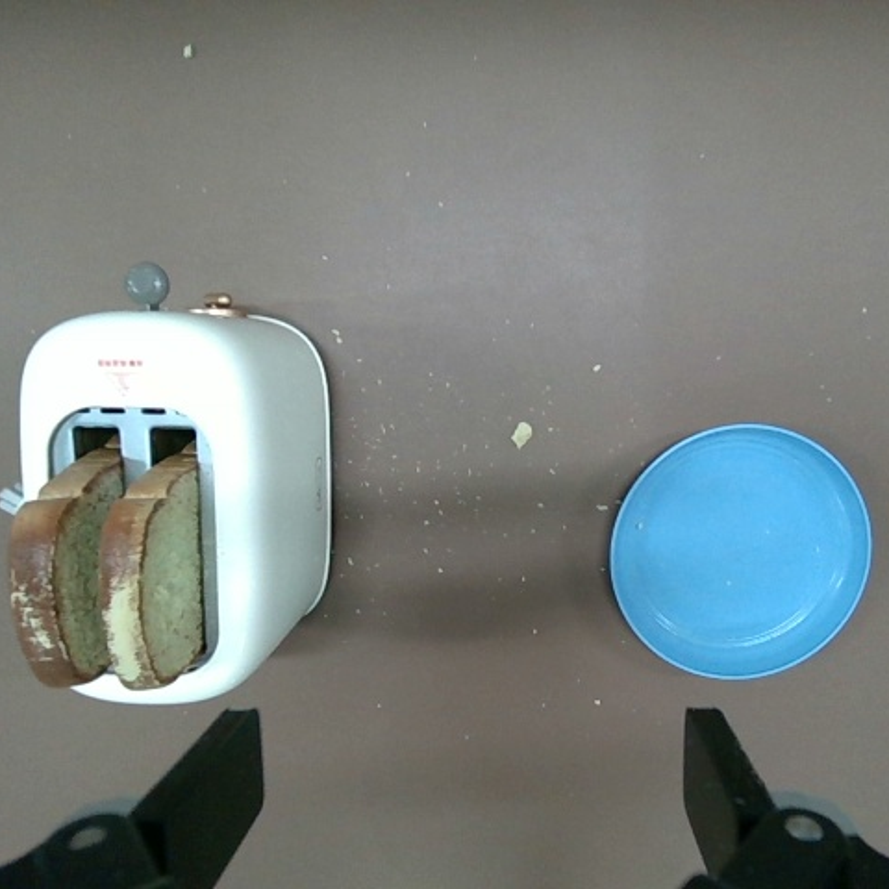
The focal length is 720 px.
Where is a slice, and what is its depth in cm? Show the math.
Location: (56, 526)
Endpoints: (52, 686), (69, 468)
Size in pixels = √((69 − 52)² + (686 − 468)²) = 219 px
Actual size ≈ 10.5 cm
Distance = focal length × actual size ÷ size in pixels = 720 × 10.5 ÷ 219 = 34.5 cm
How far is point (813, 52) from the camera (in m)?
0.51
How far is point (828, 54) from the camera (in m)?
0.51
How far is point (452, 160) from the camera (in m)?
0.52
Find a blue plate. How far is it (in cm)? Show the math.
Location: (743, 541)
Endpoints: (612, 551), (869, 551)
Size in pixels = 869 − 612 = 257 px
Actual size ≈ 19.5 cm
Distance = focal length × actual size ÷ size in pixels = 720 × 19.5 ÷ 257 = 54.6 cm
